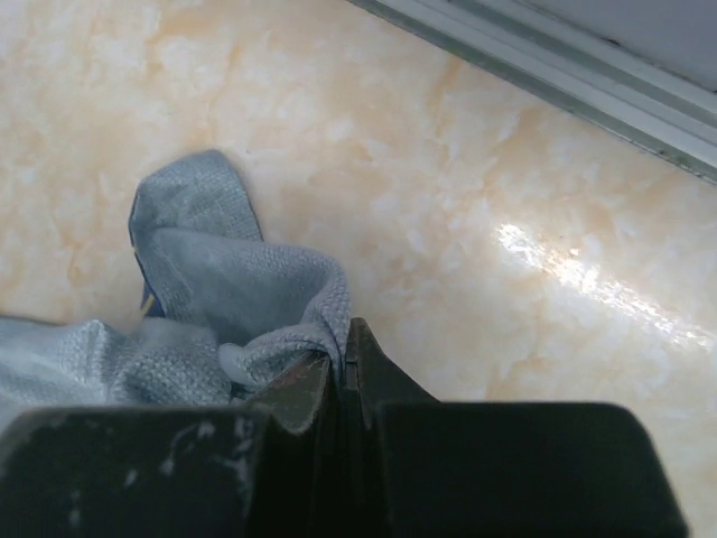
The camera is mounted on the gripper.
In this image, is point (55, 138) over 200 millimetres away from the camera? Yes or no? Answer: yes
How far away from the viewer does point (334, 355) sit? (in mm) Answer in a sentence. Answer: The depth is 111 millimetres.
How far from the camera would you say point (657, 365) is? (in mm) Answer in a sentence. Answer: It's roughly 220 millimetres from the lens.
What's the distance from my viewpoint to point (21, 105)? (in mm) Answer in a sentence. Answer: The depth is 310 millimetres.
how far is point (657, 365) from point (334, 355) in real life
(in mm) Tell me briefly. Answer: Best guess: 193 millimetres.
